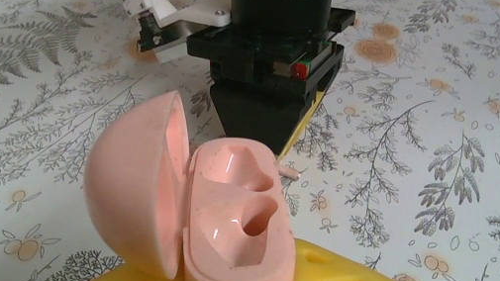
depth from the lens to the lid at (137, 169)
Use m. Around 0.063 metres
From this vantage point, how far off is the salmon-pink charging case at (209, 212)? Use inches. Around 3.0 inches
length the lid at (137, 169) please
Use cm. Around 3.1 centimetres
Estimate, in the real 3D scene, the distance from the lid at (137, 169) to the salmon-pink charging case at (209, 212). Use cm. Around 2.1 centimetres
